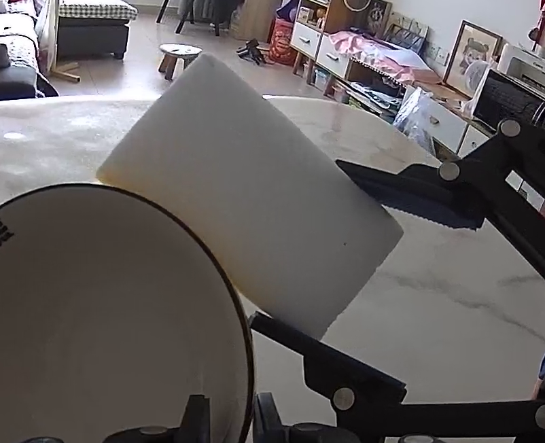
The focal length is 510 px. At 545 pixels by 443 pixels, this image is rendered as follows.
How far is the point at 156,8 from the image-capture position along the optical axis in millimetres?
4495

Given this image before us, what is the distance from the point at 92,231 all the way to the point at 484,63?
103.66 inches

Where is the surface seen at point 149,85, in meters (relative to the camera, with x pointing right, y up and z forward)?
(-0.687, 0.791, 2.777)

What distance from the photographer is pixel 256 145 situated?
0.164 metres

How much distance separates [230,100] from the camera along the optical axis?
6.32 inches

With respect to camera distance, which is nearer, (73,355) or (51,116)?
(73,355)

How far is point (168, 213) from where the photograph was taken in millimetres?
141

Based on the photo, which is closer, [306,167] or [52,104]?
[306,167]

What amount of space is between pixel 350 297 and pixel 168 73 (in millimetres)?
2994

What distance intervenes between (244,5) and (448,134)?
2522 millimetres

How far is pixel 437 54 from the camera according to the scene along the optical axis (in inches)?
108.38

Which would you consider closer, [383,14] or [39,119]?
[39,119]

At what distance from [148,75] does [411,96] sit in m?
1.538

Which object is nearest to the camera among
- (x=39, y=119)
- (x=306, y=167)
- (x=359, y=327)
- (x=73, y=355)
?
(x=73, y=355)

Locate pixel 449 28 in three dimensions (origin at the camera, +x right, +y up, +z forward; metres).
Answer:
(1.023, 1.130, 2.642)

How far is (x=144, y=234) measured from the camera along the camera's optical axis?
145 millimetres

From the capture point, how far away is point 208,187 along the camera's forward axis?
0.159m

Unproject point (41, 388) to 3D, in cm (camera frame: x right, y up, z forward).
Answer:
(-7.6, -5.4, 14.8)

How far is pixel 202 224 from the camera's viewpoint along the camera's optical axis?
15.8 cm

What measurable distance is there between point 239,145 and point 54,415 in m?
0.107

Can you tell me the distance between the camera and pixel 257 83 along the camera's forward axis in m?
3.247

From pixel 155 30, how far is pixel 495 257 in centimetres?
407.7

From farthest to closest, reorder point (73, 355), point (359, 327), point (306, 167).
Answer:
point (359, 327) → point (306, 167) → point (73, 355)
